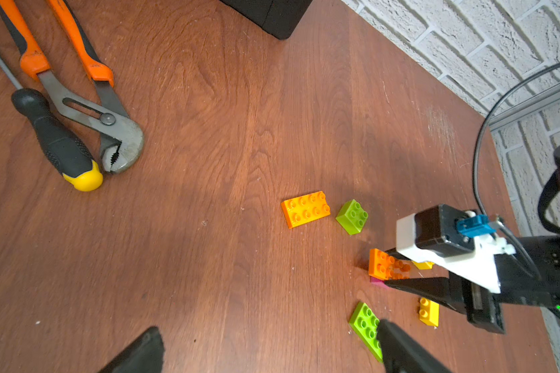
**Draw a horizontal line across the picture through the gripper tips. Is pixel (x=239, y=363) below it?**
yes

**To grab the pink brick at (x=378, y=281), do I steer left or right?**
right

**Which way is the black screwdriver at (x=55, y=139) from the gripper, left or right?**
left

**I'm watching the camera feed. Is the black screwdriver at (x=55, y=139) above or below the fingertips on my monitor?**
above

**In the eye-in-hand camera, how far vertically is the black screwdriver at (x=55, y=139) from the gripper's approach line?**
up: 51 millimetres

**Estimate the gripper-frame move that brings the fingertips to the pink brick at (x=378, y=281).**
right: 142 millimetres; down: 137 millimetres; forward: 165 millimetres

